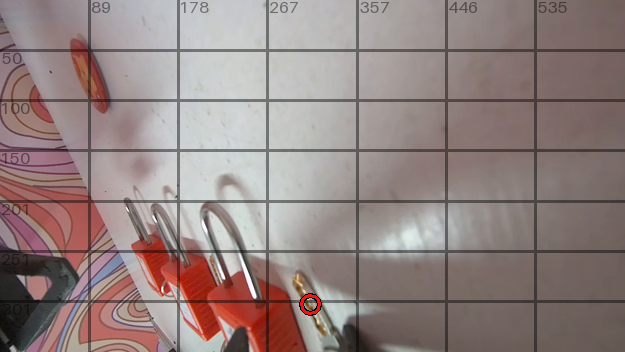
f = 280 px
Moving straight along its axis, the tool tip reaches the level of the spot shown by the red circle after 0.5 inches.
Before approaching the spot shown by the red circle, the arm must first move 0.3 inches right and 0.1 inches up.
